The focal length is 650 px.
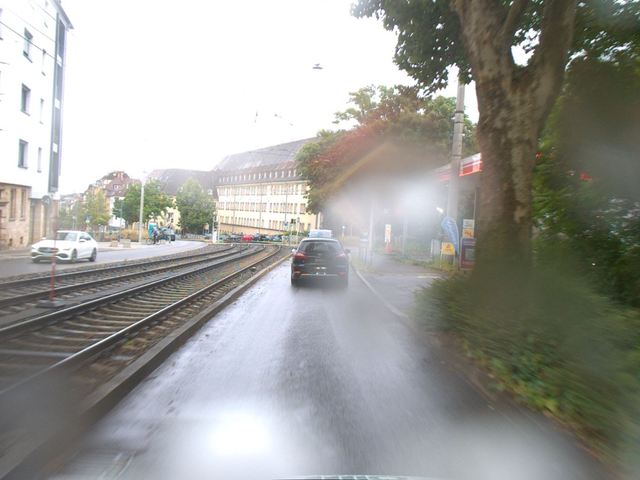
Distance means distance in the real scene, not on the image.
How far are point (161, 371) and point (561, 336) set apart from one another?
4.19 m

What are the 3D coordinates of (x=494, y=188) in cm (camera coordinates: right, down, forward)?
(241, -68, 889)

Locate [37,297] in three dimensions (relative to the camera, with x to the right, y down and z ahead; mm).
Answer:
(-5982, 1162, 13692)

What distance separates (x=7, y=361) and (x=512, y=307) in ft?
19.7

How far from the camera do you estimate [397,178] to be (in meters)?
43.3

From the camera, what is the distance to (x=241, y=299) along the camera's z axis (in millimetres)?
15130

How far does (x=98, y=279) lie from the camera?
20536 mm

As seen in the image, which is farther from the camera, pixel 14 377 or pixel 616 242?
pixel 616 242

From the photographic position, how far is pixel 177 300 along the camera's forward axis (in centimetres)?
1524

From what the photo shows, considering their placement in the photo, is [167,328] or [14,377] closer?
[14,377]

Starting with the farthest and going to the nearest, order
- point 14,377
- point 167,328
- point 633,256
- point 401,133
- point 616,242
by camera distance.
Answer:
point 401,133, point 616,242, point 633,256, point 167,328, point 14,377

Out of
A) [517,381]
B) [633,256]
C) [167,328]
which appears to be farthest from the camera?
[633,256]

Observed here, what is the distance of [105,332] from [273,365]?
3.75 meters

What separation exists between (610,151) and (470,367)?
786cm

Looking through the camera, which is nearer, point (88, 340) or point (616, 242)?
point (88, 340)

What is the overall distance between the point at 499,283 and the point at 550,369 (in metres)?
2.43

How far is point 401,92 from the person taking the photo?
55.5 feet

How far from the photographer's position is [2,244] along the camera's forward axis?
117 ft

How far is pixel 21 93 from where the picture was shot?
36955 millimetres

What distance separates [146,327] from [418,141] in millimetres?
47562

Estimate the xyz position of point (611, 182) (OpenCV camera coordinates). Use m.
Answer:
(5.86, -1.10, 12.99)

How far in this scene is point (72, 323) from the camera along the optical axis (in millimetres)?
10672

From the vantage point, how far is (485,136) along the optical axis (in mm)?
9132
